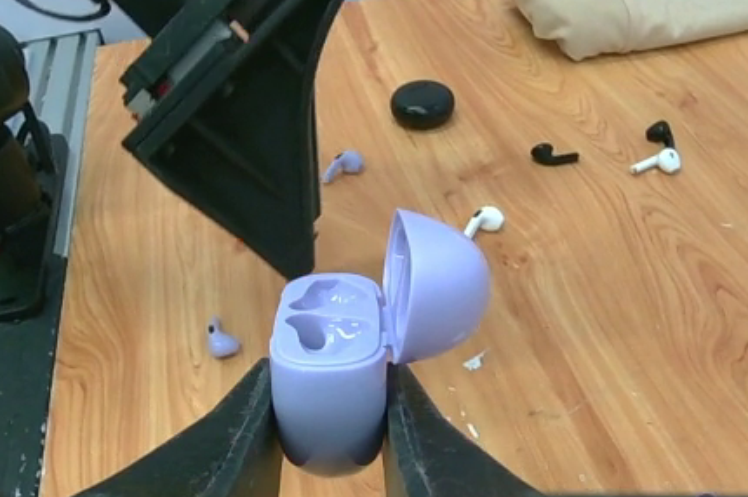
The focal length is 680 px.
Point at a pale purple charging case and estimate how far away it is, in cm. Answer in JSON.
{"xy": [340, 329], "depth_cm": 12.2}
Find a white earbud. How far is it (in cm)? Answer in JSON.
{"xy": [486, 219], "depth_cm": 42.5}
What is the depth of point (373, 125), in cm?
52.6
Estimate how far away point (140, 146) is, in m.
0.23
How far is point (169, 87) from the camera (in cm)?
24.1
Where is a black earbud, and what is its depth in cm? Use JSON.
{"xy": [660, 132], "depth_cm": 47.6}
